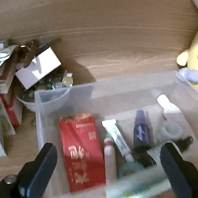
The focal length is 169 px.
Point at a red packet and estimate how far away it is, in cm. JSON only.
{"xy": [82, 152], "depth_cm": 23.2}
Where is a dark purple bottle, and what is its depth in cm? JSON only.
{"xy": [140, 133], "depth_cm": 24.7}
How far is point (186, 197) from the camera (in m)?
0.07
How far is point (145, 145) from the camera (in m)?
0.23
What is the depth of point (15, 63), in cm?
24.8
